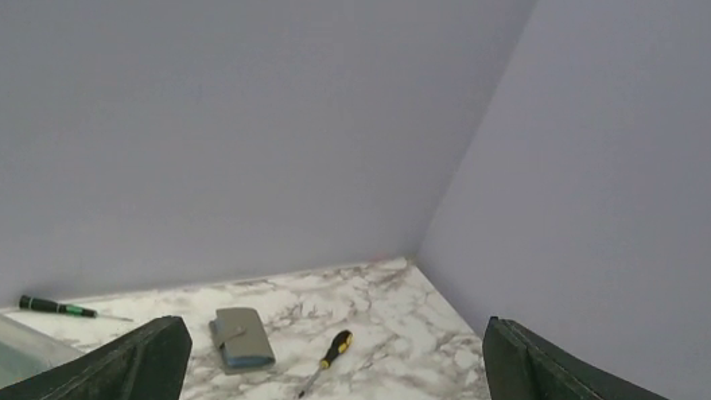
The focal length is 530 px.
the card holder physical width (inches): 2.9
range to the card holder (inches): 31.2
